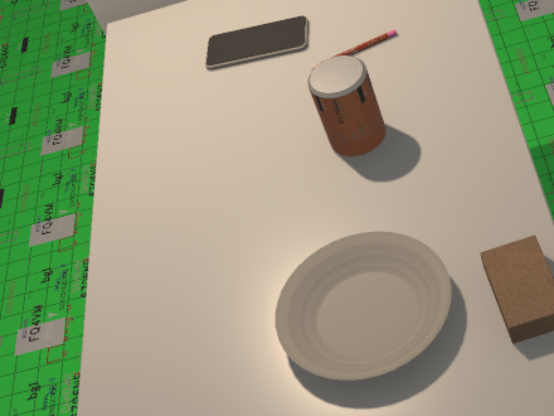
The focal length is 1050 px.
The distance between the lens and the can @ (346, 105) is 1.250 m.
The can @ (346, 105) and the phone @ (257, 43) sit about 0.315 m from each other.
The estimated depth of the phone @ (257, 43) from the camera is 1.522 m.
